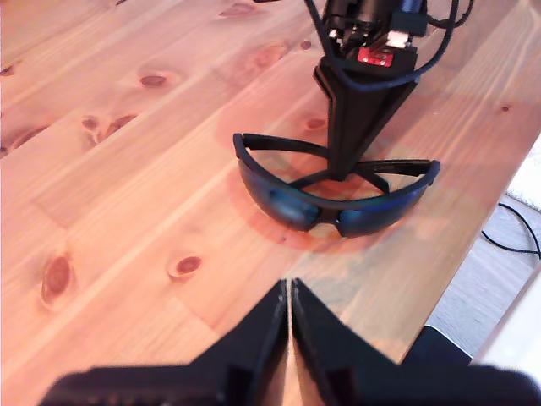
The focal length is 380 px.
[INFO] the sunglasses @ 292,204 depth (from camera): 0.234 m
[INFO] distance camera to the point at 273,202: 0.240 m
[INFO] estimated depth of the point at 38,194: 0.284 m
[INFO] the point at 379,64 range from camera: 0.222 m
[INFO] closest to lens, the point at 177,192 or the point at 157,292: The point at 157,292
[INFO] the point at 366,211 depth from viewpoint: 0.231 m
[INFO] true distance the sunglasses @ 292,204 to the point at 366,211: 0.045 m
